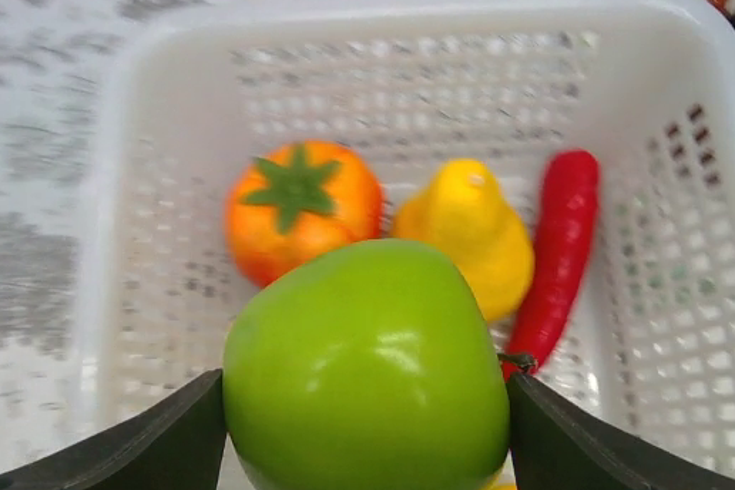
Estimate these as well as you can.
Determine how far the end effector tips are from the green fruit at pixel x=368, y=405. In cm, please. Answer: 3.7
